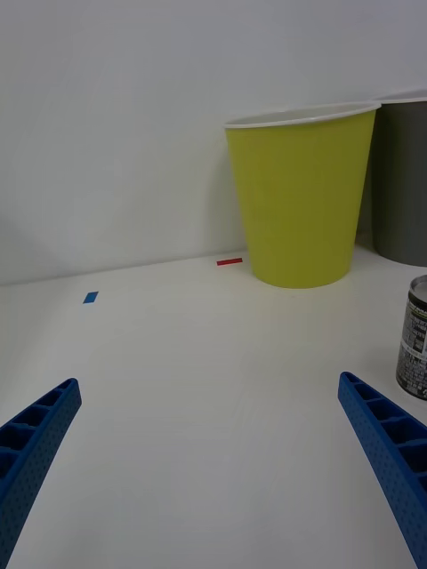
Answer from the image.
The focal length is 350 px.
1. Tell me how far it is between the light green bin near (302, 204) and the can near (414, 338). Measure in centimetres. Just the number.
22.0
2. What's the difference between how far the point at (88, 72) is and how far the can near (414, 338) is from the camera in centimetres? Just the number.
22.9
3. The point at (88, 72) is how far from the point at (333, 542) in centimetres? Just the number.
62.6
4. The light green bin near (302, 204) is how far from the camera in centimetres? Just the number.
44.4
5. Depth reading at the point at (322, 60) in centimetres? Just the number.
52.6
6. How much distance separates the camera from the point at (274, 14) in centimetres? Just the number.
49.5
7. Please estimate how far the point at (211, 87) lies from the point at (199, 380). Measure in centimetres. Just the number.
43.8
